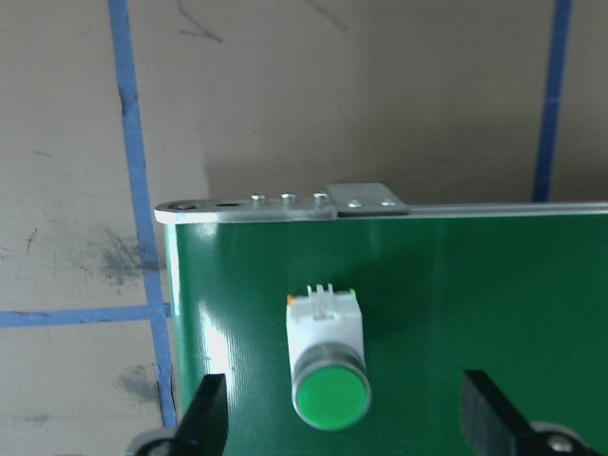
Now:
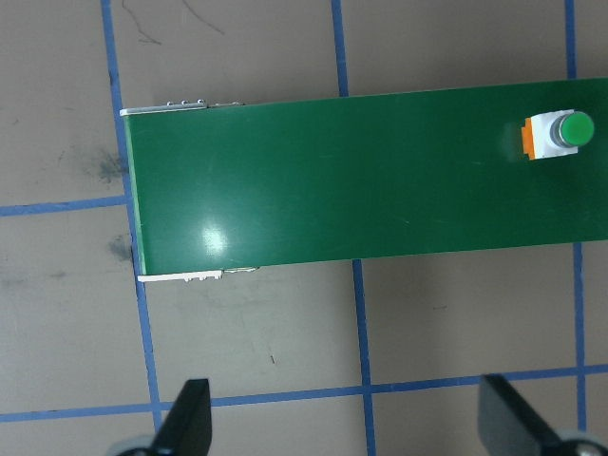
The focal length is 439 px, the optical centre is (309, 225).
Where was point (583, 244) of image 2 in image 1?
out of view
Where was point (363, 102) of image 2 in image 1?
out of view
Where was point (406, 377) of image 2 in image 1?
out of view
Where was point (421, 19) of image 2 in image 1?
out of view
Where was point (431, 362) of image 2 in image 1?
out of view
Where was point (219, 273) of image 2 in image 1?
out of view
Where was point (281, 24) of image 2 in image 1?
[455, 21]
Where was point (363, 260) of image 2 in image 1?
hidden
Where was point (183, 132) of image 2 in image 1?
[287, 263]
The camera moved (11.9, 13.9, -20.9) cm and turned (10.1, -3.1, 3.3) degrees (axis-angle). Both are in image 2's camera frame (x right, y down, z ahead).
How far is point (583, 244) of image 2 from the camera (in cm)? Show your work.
Same point in image 1: out of view, so can't triangulate
Depth by eye ≈ 48.0 cm
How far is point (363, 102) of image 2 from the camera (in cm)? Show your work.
Same point in image 1: out of view, so can't triangulate
Depth by eye ≈ 40.3 cm
